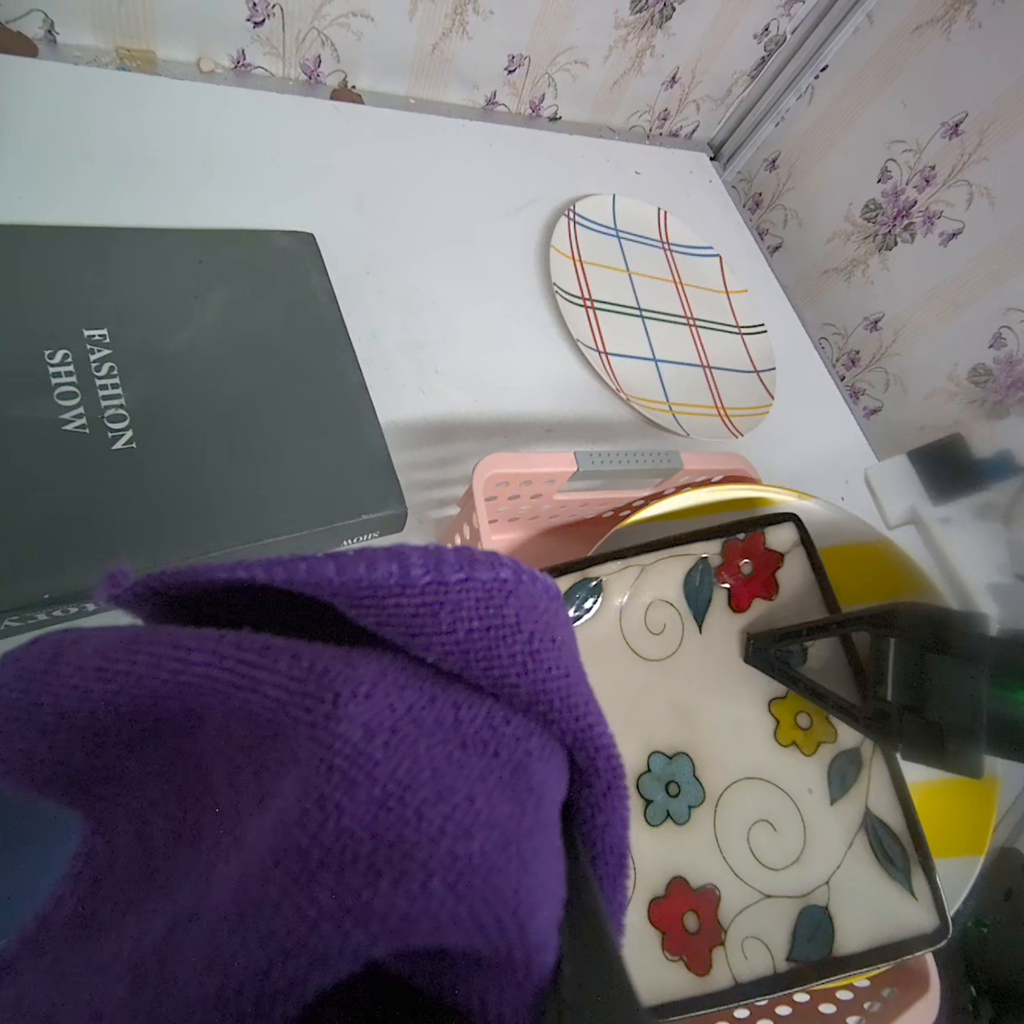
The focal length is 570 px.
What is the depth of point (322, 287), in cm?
33.6
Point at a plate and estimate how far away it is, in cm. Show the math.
Position in the image: (657, 311)
Edges: (571, 206), (752, 429)
Size in the image = √((752 − 571)² + (429 − 206)²) = 287 px
Actual size ≈ 25.6 cm
Depth = focal length × actual size ÷ size in the image = 570 × 25.6 ÷ 287 = 50.8 cm
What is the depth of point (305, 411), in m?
0.30
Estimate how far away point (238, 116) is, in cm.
41.2
